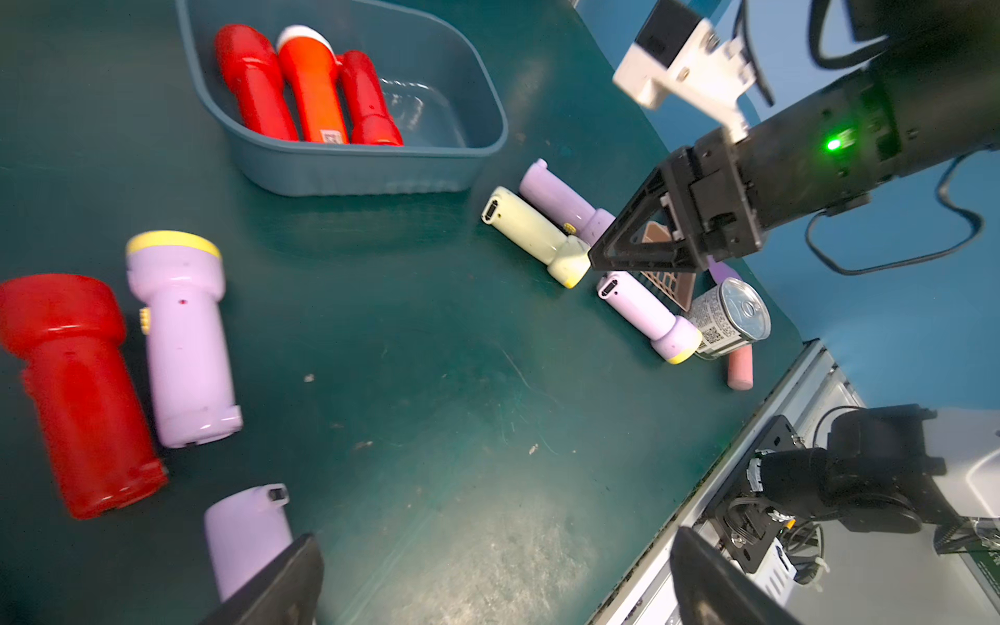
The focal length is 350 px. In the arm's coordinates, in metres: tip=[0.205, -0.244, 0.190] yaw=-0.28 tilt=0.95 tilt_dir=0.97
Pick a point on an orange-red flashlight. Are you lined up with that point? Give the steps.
Orange-red flashlight: pixel (311, 86)
Where the gripper would land if it went straight down: (394, 503)
Offset right in the image ≈ -0.105 m
Offset up in the image ≈ 0.293 m
Image right, in the arm's axes = (cos(yaw), sin(yaw)) = (cos(-0.28), sin(-0.28)) = (0.961, -0.276)
Image up, in the arm's axes = (-sin(yaw), cos(yaw)) = (0.276, 0.961)
Move = offset right * image right + offset up * image up = -0.105 * (0.961, -0.276) + 0.293 * (0.276, 0.961) = (-0.020, 0.311) m
Goal = tip + move = (0.205, -0.244) + (-0.020, 0.311) = (0.185, 0.067) m
Length of the move = sqrt((-0.020)^2 + 0.311^2) = 0.312 m
Lined up (within 0.02 m)? 0.312 >= 0.02, so no
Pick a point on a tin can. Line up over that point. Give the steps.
Tin can: pixel (725, 320)
Where the gripper would land if it went straight down: (394, 503)
Offset right in the image ≈ 0.318 m
Offset up in the image ≈ 0.161 m
Image right, in the arm's axes = (cos(yaw), sin(yaw)) = (cos(-0.28), sin(-0.28)) = (0.961, -0.276)
Image up, in the arm's axes = (-sin(yaw), cos(yaw)) = (0.276, 0.961)
Move = offset right * image right + offset up * image up = 0.318 * (0.961, -0.276) + 0.161 * (0.276, 0.961) = (0.350, 0.067) m
Goal = tip + move = (0.205, -0.244) + (0.350, 0.067) = (0.555, -0.177) m
Length of the move = sqrt(0.350^2 + 0.067^2) = 0.356 m
Lined up already (within 0.02 m)? 0.356 >= 0.02, so no
